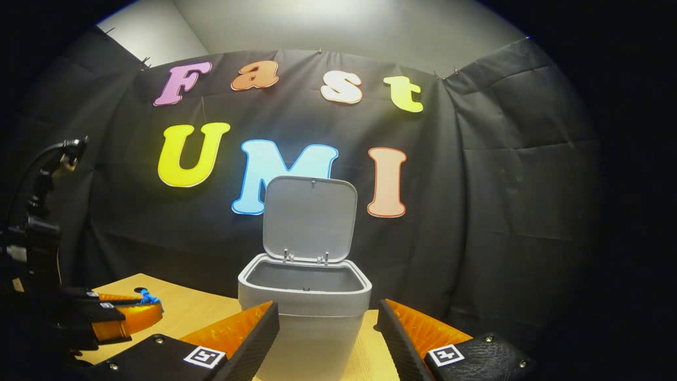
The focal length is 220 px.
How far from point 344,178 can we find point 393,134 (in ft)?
1.039

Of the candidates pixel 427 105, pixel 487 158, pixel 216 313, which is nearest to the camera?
pixel 216 313

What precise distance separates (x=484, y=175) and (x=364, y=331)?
0.806 meters

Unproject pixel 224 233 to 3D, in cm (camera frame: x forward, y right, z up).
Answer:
(63.8, -39.2, -15.7)

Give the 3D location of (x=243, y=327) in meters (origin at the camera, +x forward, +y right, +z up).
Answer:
(0.088, -0.055, -0.088)

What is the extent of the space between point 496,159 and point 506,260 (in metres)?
0.452

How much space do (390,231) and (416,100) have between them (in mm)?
730

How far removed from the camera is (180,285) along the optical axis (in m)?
0.536

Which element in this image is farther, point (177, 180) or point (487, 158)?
point (487, 158)

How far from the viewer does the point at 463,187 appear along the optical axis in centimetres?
82.0

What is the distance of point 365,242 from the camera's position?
73.6 cm

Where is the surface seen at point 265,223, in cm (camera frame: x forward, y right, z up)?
(41.4, -15.1, -7.6)

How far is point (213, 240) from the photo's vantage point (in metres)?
0.621

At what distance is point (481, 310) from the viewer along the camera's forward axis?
21.66 inches

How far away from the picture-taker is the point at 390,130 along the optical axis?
0.845m

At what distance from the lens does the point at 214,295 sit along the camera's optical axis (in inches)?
21.40

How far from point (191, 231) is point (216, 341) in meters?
0.709

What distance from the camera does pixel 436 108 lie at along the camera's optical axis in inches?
36.33

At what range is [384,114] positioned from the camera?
852mm

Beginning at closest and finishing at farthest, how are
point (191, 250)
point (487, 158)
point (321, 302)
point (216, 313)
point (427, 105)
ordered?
point (321, 302) → point (216, 313) → point (191, 250) → point (487, 158) → point (427, 105)

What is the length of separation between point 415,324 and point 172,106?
1080mm

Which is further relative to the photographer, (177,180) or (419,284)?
(419,284)

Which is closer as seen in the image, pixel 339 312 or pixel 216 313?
pixel 339 312
